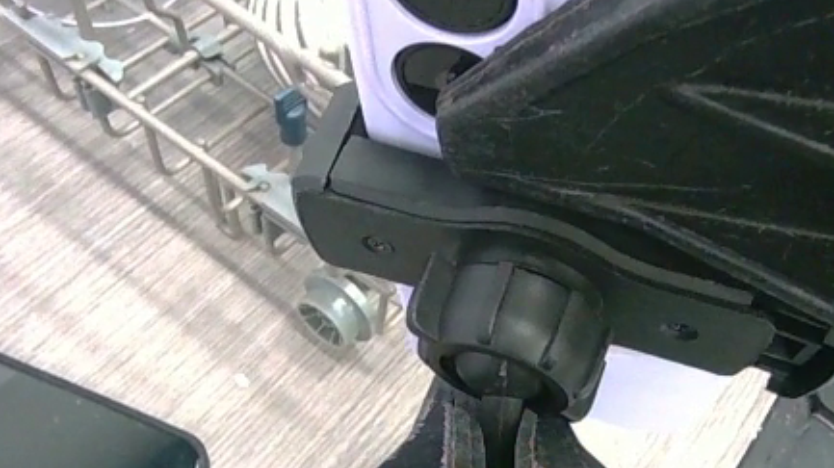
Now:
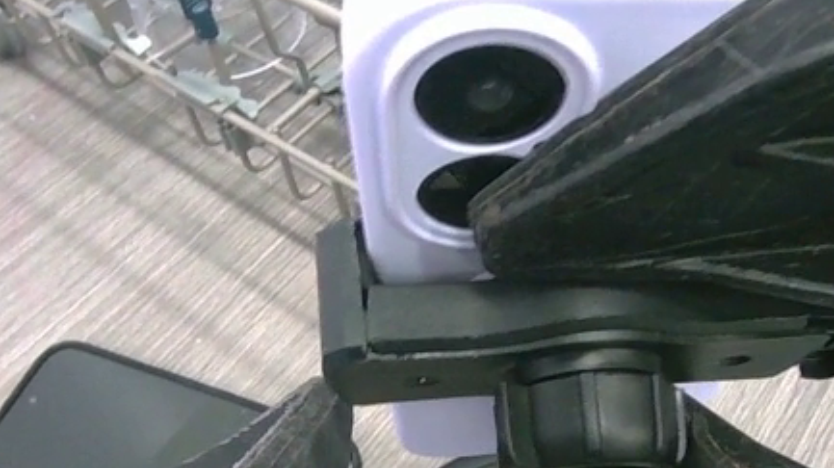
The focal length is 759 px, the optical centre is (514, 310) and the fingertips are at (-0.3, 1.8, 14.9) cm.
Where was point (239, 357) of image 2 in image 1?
[80, 339]
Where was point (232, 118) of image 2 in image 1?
[90, 78]
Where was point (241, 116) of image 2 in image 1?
[102, 77]
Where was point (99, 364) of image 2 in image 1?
out of view
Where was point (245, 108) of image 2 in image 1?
[107, 68]
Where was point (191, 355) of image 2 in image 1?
[23, 332]
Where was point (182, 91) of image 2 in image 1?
[33, 37]
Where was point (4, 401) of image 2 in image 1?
out of view
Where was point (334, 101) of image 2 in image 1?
[213, 68]
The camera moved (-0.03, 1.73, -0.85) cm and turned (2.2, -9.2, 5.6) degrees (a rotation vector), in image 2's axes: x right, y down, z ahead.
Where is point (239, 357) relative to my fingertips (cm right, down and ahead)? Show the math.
In image 1: (80, 339)
Lens distortion: small
With the camera's turn undone = (80, 339) rotated by (-2.2, 9.2, -5.6) degrees = (234, 399)
Disparity in y = 399 − 357 = 42 px
Pixels from centre = 399 − 310 = 89 px
Depth = (focal length × move down − pixels from centre × move ahead) ÷ disparity = (759 × 1.73 − 89 × (-0.85)) ÷ 42 = (1313.07 − (-75.65)) ÷ 42 = 1388.72 ÷ 42 = 33.1 cm
Right of the camera = (x − centre x) × depth ÷ focal length = (239 − 514) × 33.1 ÷ 759 = -12.0 cm
Down from the camera = (y − centre y) × depth ÷ focal length = (357 − 310) × 33.1 ÷ 759 = 2.0 cm
From the fingertips = (right, down, depth) − fingertips = (-12.0, 2.0, 33.1) − (-0.3, 1.8, 14.9) = (-11.7, 0.2, 18.2) cm
Is that point where the fingertips would close? no
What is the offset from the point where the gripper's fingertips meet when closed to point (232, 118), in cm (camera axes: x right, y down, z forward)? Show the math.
In image 1: (90, 78)
Lens distortion: small
With the camera's turn undone = (90, 78) rotated by (-2.2, 9.2, -5.6) degrees = (224, 158)
Disparity in y = 158 − 118 = 40 px
Pixels from centre = 158 − 310 = -152 px
Depth = (focal length × move down − pixels from centre × move ahead) ÷ disparity = (759 × 1.73 − (-152) × (-0.85)) ÷ 40 = (1313.07 − 129.2) ÷ 40 = 1183.87 ÷ 40 = 29.6 cm
Right of the camera = (x − centre x) × depth ÷ focal length = (232 − 514) × 29.6 ÷ 759 = -11.0 cm
Down from the camera = (y − centre y) × depth ÷ focal length = (118 − 310) × 29.6 ÷ 759 = -7.5 cm
From the fingertips = (right, down, depth) − fingertips = (-11.0, -7.5, 29.6) − (-0.3, 1.8, 14.9) = (-10.7, -9.3, 14.7) cm
Is that point where the fingertips would close? no
